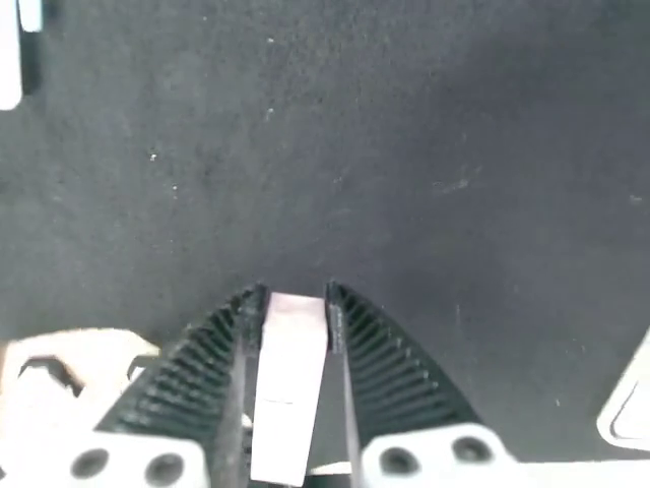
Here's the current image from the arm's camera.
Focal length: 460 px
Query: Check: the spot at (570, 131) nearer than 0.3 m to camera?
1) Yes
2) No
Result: 1
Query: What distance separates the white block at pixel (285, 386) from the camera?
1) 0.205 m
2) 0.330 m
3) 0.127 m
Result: 3
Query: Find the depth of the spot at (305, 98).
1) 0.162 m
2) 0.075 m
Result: 1
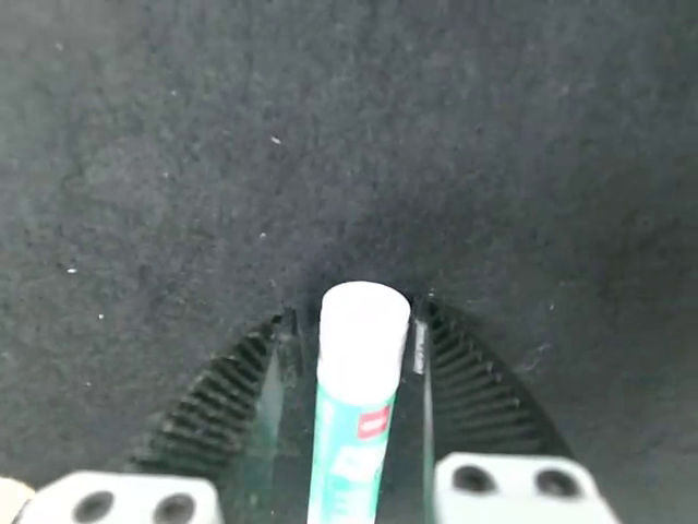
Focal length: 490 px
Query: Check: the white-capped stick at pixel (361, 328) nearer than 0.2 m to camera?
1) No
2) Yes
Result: 2
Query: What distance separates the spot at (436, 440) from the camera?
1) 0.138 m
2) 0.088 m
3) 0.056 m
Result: 2
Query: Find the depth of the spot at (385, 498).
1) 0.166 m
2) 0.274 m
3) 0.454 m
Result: 1
